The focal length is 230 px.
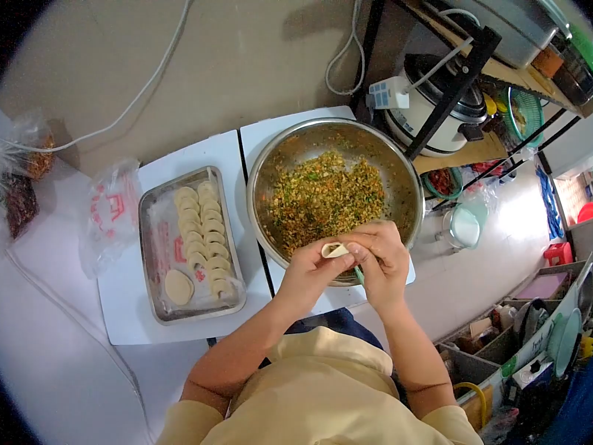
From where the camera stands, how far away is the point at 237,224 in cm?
53.3

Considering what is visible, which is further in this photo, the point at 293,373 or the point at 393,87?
the point at 393,87

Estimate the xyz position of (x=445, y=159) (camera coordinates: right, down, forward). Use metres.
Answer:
(0.444, -0.197, 0.563)

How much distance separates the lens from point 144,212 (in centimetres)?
52.1

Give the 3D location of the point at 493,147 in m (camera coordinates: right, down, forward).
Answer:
(0.734, -0.298, 0.584)

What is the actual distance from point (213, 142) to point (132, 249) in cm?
37.0

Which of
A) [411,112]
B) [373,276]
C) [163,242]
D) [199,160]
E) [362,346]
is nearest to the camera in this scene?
[373,276]

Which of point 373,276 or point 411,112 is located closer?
point 373,276

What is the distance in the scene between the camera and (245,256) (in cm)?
51.8

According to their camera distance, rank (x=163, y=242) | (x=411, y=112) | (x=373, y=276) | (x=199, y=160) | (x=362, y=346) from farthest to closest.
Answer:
1. (x=199, y=160)
2. (x=163, y=242)
3. (x=411, y=112)
4. (x=362, y=346)
5. (x=373, y=276)

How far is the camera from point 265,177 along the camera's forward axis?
467 mm

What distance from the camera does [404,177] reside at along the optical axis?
0.46 m

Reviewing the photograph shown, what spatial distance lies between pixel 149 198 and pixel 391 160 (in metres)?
0.63

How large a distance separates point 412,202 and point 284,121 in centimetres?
40.6

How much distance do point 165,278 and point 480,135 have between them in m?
0.88

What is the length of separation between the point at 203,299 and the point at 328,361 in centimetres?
32.3

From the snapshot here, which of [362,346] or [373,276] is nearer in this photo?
[373,276]

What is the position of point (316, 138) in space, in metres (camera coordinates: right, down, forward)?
(0.045, -0.202, 0.522)

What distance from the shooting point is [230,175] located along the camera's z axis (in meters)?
0.57

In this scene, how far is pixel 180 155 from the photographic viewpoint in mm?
592

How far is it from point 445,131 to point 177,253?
2.421ft

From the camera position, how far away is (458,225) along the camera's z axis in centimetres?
114.5

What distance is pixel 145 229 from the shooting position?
51.5cm
